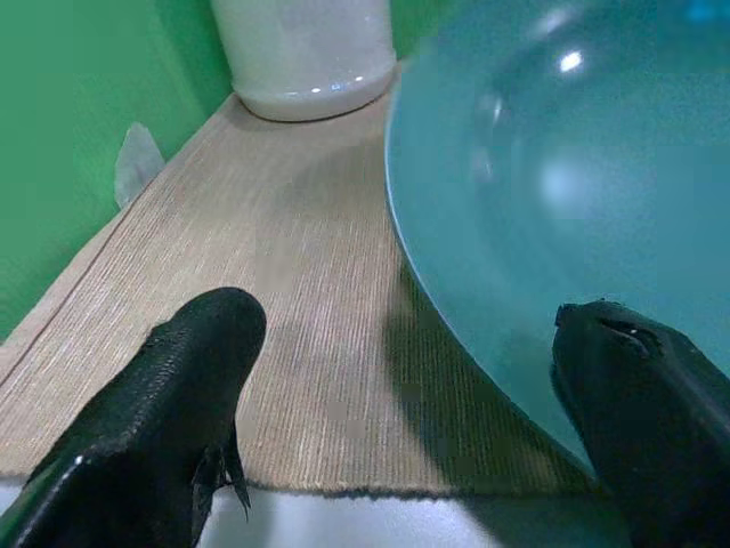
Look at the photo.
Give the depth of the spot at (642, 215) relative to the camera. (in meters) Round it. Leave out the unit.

0.13

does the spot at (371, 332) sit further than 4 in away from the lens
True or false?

True

